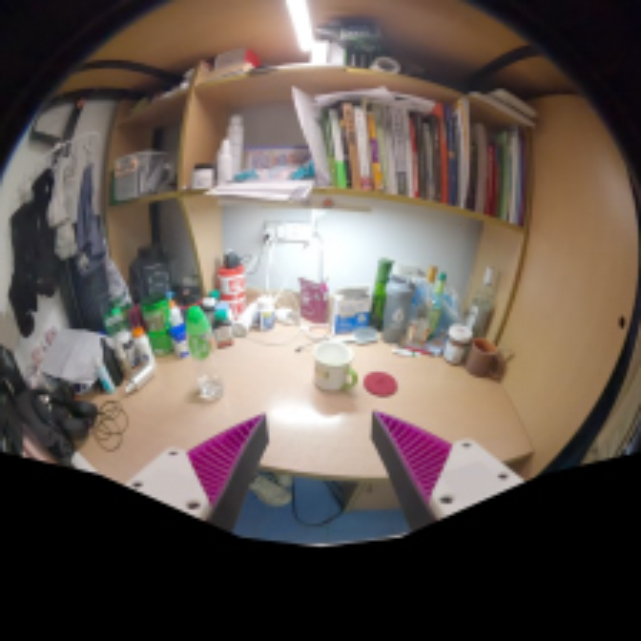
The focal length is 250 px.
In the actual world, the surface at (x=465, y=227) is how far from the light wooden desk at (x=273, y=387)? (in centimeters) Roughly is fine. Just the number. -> 94
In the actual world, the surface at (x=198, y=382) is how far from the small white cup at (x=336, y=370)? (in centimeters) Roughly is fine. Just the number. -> 32
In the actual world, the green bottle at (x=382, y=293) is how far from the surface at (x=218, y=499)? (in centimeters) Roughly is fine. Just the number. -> 81
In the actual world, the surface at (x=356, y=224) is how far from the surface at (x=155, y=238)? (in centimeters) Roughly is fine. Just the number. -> 89
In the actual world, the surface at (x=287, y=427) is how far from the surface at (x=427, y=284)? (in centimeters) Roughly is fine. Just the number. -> 56
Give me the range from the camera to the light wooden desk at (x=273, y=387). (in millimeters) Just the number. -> 600
